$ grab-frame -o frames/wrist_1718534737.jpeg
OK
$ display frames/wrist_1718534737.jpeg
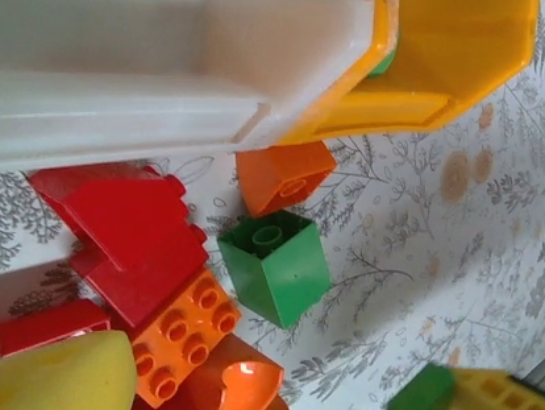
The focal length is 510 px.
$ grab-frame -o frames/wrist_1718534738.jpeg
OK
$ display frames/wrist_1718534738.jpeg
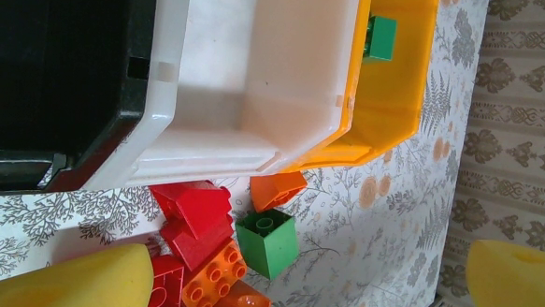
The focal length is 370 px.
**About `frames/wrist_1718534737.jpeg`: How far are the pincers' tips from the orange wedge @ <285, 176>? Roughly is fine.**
About 121 mm.

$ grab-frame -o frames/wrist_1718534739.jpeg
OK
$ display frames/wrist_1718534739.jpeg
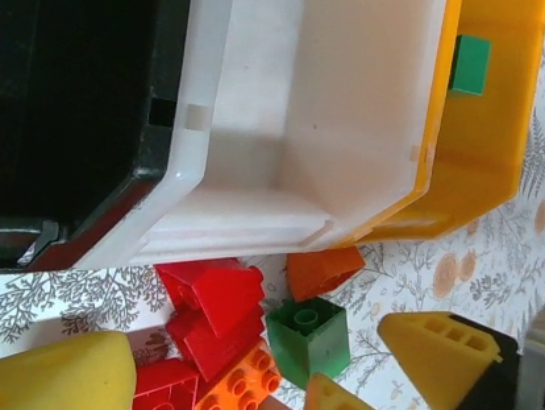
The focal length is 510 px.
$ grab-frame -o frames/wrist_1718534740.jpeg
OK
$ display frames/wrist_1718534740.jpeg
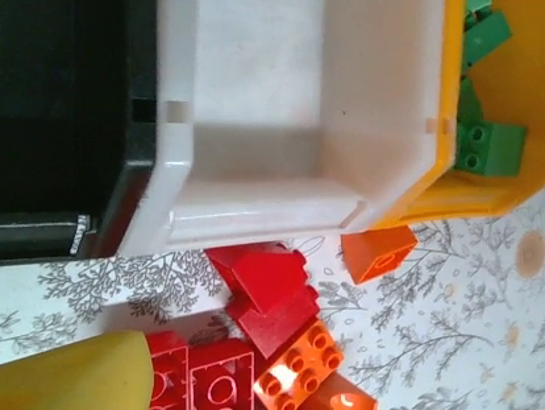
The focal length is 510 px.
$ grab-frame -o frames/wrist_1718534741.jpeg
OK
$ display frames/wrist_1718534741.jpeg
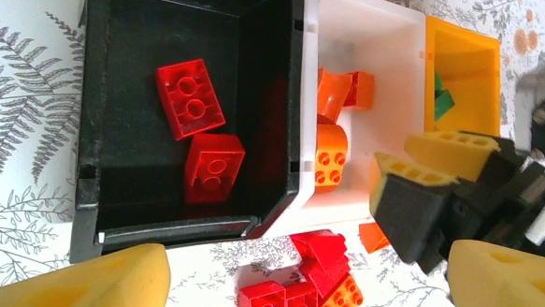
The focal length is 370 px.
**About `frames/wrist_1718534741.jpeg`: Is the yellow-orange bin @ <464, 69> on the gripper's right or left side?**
Right.

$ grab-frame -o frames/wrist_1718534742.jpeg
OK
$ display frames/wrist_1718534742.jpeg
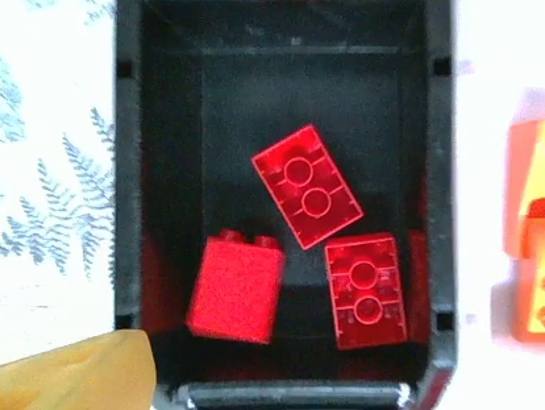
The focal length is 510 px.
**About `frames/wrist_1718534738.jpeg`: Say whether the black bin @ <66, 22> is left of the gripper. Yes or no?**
Yes.

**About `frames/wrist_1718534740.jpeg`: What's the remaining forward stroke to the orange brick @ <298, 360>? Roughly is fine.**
About 123 mm.

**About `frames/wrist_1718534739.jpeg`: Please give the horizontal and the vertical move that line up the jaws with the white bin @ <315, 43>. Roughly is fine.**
Left 18 mm / up 12 mm.

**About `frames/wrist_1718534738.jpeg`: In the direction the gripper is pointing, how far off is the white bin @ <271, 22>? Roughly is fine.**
About 184 mm.

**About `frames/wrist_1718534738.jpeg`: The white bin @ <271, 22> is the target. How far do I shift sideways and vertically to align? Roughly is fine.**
Left 23 mm / up 27 mm.

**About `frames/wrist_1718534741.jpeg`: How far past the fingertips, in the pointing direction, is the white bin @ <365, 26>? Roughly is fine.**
About 240 mm.

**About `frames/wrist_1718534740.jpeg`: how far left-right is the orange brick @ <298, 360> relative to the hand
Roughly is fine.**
Left 27 mm.

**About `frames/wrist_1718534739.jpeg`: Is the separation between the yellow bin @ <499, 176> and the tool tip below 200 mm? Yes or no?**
No.

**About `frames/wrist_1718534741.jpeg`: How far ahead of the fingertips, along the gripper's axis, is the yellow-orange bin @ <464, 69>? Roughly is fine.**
About 303 mm.

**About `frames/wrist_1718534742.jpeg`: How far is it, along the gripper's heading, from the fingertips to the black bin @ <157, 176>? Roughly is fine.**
About 105 mm.

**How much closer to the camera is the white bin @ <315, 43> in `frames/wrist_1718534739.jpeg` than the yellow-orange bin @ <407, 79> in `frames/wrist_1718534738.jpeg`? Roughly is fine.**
50 mm.

